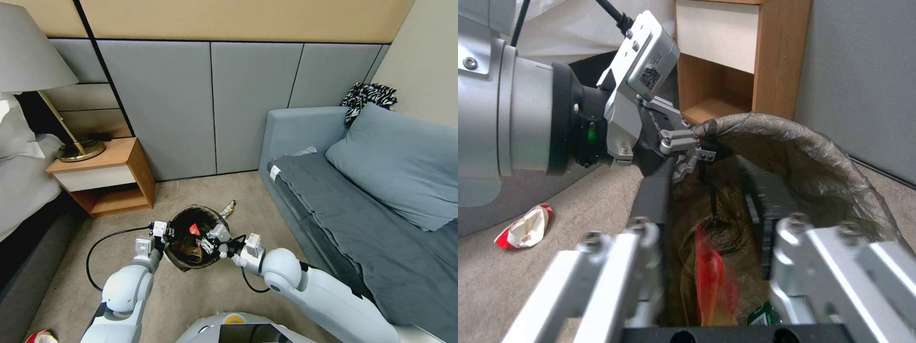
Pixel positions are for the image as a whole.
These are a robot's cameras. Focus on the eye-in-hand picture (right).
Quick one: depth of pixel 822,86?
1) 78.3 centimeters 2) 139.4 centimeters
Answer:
1)
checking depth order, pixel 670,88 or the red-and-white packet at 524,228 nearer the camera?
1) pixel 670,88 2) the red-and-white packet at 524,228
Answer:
2)
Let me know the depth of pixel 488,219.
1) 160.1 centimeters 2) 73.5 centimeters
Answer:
2)
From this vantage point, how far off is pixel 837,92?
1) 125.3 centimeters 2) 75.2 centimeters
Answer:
2)
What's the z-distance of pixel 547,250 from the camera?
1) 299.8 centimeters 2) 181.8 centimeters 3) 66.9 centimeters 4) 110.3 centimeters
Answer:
3)
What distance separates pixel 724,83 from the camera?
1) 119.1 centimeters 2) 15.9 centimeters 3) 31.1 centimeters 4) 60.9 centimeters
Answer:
1)
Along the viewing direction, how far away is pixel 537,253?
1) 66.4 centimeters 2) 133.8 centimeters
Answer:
1)
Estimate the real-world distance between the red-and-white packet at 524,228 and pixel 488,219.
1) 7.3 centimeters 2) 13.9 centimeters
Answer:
2)
